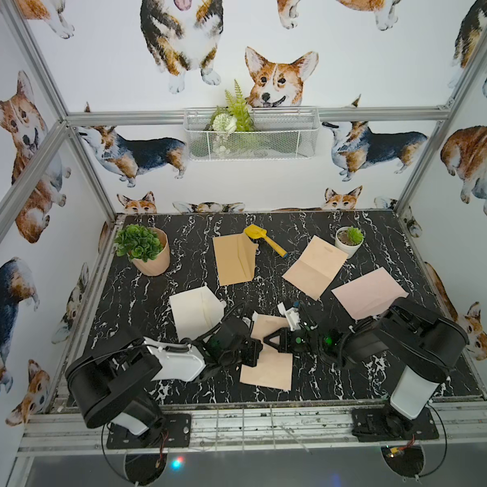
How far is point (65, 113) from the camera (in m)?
0.922
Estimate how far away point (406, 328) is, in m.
0.559
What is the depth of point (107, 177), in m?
1.130
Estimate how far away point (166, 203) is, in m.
1.244
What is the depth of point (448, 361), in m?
0.478
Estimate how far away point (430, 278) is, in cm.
109.9
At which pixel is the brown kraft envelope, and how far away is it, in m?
(235, 254), 1.105 m
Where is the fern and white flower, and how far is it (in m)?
(230, 119), 0.833 m
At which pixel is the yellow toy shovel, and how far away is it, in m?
(256, 232), 1.151 m
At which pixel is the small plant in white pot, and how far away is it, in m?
(350, 238), 1.027 m
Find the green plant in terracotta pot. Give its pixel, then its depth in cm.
(149, 248), 92.9 cm
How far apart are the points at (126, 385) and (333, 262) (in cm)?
79.8
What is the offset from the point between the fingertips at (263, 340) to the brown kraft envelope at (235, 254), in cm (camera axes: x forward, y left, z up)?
20.5, 8.8, 24.5
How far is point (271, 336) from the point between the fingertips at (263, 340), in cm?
3.7
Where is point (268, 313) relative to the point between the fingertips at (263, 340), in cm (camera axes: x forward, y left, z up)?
5.9, -1.9, 6.5
